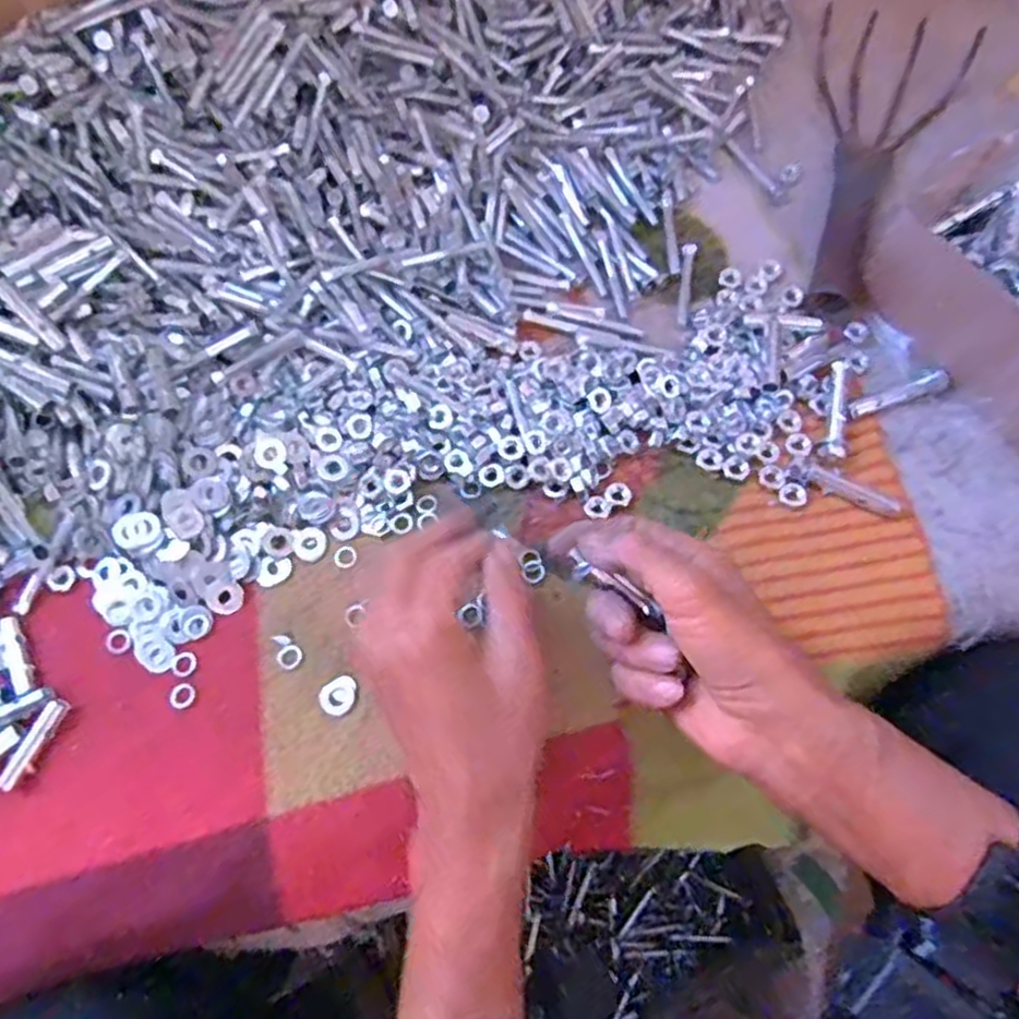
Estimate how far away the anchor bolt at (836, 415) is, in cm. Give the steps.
Edge pixels: (838, 360), (835, 457)
True span ≈ 5.2 cm
Span in pixels = sqrt((838 - 835)^2 + (457 - 360)^2) = 97 px
Focal length ≈ 780 px
Depth = focal length * true span / span in pixels = 780 * 5.2 / 97 = 41.8 cm
